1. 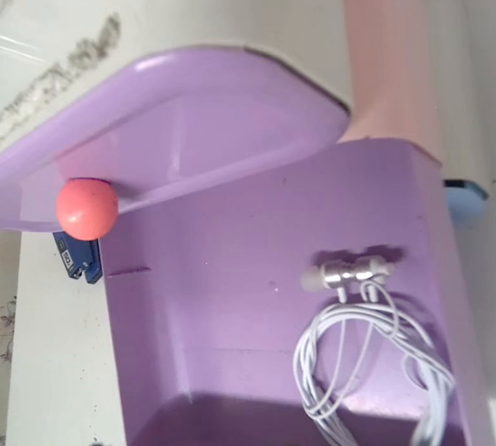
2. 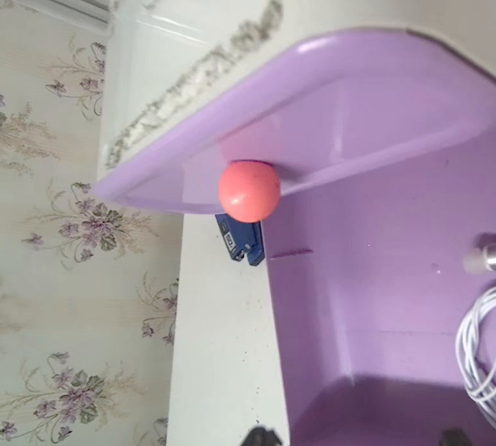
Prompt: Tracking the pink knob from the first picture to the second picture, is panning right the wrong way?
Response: no

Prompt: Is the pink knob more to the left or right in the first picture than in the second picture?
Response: left

